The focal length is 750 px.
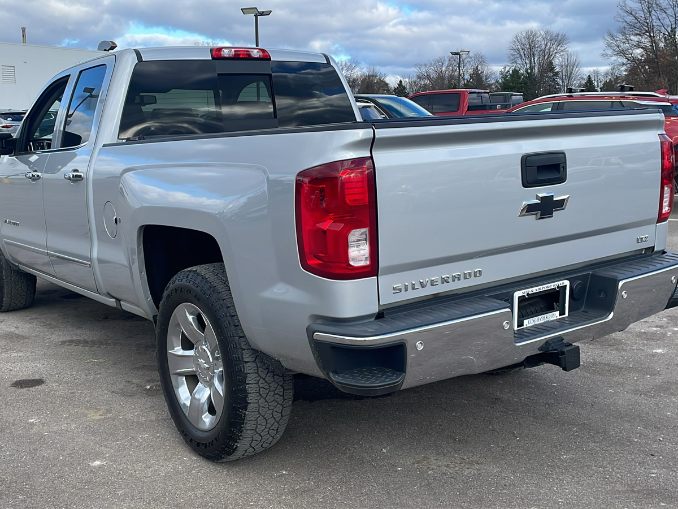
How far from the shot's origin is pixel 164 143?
11.9 feet

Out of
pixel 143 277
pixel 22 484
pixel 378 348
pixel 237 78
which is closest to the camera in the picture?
pixel 378 348

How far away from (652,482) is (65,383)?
324 cm

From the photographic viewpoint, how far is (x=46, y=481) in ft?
10.8

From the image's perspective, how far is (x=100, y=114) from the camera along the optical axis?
4.36 m

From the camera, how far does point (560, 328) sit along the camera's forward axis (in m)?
3.28

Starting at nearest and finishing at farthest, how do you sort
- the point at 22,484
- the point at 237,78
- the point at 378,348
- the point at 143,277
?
1. the point at 378,348
2. the point at 22,484
3. the point at 143,277
4. the point at 237,78

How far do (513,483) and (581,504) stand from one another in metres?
0.29

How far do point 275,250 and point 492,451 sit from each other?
4.93 feet

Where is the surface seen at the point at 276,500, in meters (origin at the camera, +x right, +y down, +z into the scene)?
(-0.26, 1.02, 3.12)

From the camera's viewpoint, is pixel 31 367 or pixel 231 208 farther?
pixel 31 367

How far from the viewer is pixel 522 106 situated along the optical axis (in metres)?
13.6

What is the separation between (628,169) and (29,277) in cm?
467

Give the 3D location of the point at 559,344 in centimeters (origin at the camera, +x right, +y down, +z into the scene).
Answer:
(95, 38, 325)

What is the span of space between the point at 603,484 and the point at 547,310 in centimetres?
77

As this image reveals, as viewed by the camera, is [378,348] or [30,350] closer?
[378,348]

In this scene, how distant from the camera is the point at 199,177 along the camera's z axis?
10.9 feet

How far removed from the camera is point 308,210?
9.08 feet

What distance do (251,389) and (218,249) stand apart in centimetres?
70

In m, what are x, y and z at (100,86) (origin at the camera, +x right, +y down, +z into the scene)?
(-1.43, -1.00, 4.50)

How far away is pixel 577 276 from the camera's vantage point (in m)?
3.44

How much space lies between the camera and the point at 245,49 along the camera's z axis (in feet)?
15.9

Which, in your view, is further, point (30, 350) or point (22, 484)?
point (30, 350)
